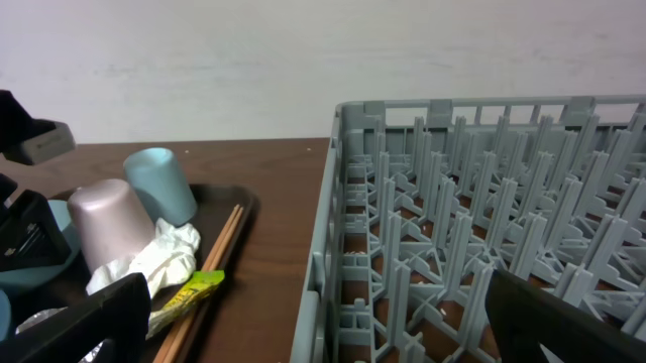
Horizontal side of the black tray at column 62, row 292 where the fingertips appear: right
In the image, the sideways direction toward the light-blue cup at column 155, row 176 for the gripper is left.
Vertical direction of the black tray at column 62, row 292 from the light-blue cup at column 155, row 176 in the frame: down
